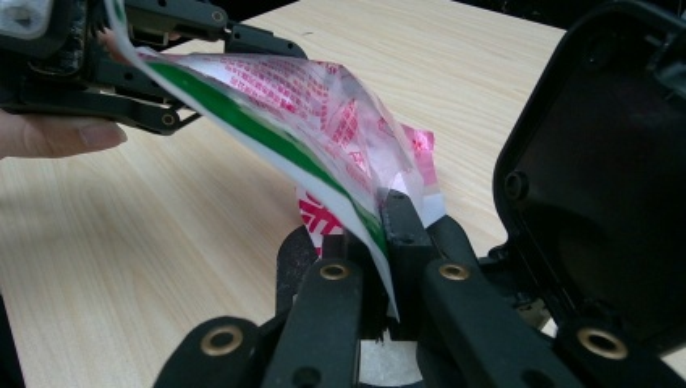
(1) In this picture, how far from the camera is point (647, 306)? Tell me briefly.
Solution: I'd estimate 3.1 inches.
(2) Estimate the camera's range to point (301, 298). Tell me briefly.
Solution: Around 2.5 inches.
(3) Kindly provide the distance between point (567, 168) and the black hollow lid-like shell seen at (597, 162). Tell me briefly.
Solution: Straight line: 0.4 inches.
